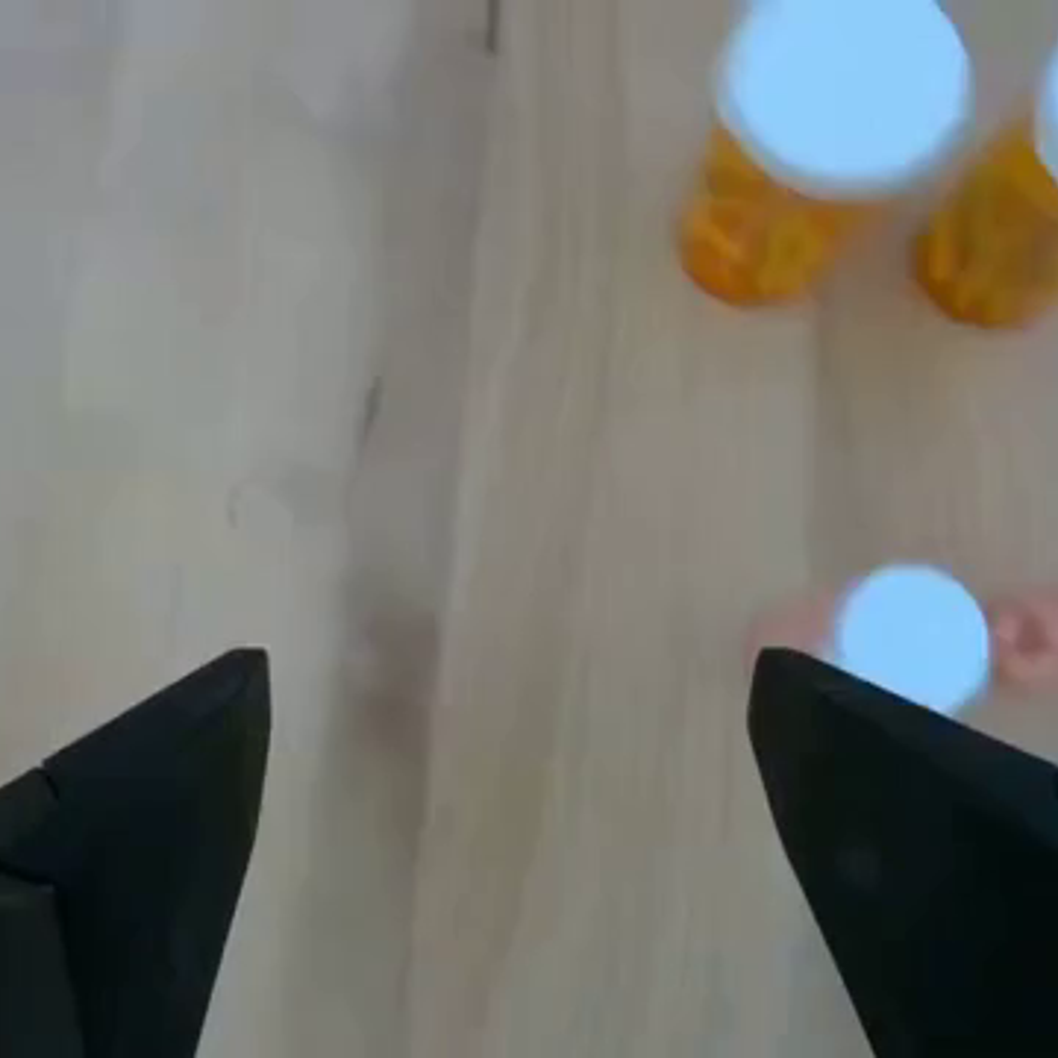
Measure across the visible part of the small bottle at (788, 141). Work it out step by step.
True size ≈ 4.0 cm
Edges: (714, 124), (923, 173)
Size in the image = √((923 − 714)² + (173 − 124)²) = 215 px
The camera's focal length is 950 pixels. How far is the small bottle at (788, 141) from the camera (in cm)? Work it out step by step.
Distance from the camera = focal length × true size ÷ size in the image = 950 × 4.0 ÷ 215 = 17.7 cm
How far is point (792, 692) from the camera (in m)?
0.093
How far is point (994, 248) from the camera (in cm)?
21.5
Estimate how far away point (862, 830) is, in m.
0.081
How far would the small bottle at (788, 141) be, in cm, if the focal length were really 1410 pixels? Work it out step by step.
Distance from the camera = focal length × true size ÷ size in the image = 1410 × 4.0 ÷ 215 = 26.2 cm
